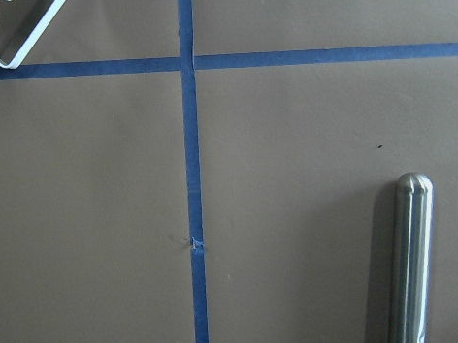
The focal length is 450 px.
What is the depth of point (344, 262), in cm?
33.6
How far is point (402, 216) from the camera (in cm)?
32.0
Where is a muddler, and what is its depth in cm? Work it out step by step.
Position in the image: (401, 280)
Opposite edges: (393, 274), (430, 276)
Span in the image = √((430 − 393)² + (276 − 274)²) = 37 px
Actual span ≈ 2.6 cm
Distance = focal length × actual span / span in the image = 450 × 2.6 / 37 = 31.6 cm
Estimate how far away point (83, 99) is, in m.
0.321
